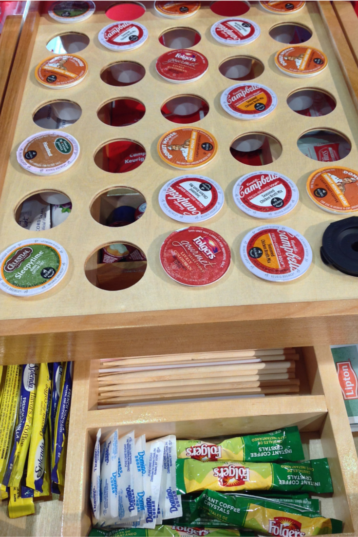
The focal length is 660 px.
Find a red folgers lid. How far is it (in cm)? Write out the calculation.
Location: (195, 256)
Edges: (160, 253), (230, 258)
Apparent span = √((230 - 160)² + (258 - 253)²) = 70 px
Actual span ≈ 4.8 cm
Depth = focal length · actual span / apparent span = 660 · 4.8 / 70 = 45.3 cm
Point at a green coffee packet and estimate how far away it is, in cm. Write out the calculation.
Location: (253, 475)
Edges: (177, 475), (329, 477)
Apparent span = √((329 - 177)² + (477 - 475)²) = 152 px
Actual span ≈ 11.6 cm
Depth = focal length · actual span / apparent span = 660 · 11.6 / 152 = 50.4 cm
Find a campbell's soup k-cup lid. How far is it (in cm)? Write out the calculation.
Location: (275, 253)
Edges: (240, 246), (311, 259)
Apparent span = √((311 - 240)² + (259 - 246)²) = 72 px
Actual span ≈ 5.0 cm
Depth = focal length · actual span / apparent span = 660 · 5.0 / 72 = 45.8 cm
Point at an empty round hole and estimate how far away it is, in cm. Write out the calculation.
Location: (116, 266)
Edges: (85, 274), (146, 258)
Apparent span = √((146 - 85)² + (274 - 258)²) = 63 px
Actual span ≈ 5.1 cm
Depth = focal length · actual span / apparent span = 660 · 5.1 / 63 = 53.4 cm
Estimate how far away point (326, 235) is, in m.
0.458
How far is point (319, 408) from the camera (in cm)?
49.3
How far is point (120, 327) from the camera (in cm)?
43.7
